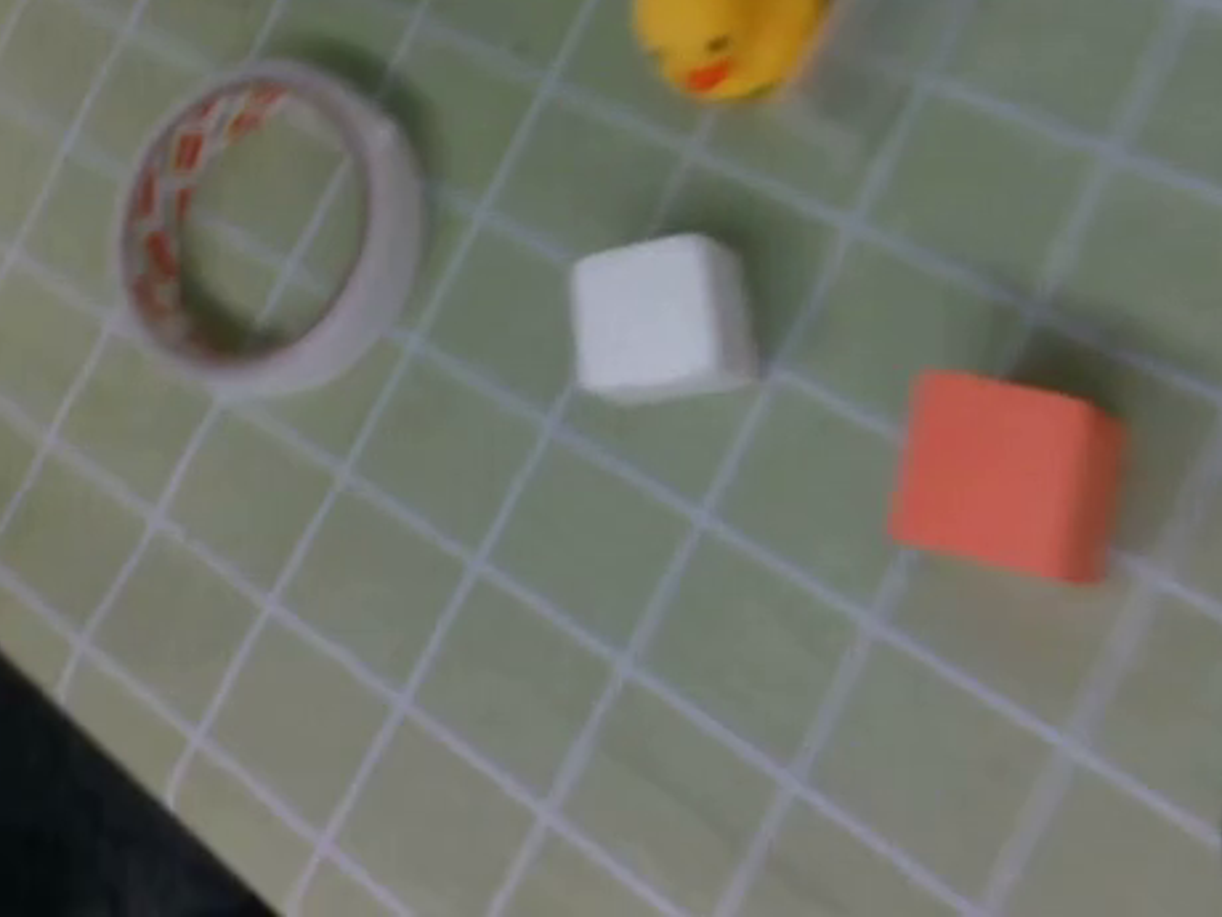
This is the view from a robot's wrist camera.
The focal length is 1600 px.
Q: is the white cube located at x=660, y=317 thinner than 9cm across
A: yes
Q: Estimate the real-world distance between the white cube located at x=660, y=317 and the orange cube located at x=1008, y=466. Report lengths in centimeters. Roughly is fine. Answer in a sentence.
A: A straight line from the white cube located at x=660, y=317 to the orange cube located at x=1008, y=466 would be 9cm long.
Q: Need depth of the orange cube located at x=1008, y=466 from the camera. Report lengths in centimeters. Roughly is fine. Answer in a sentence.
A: As far as I can tell, the orange cube located at x=1008, y=466 is 32cm from the camera.
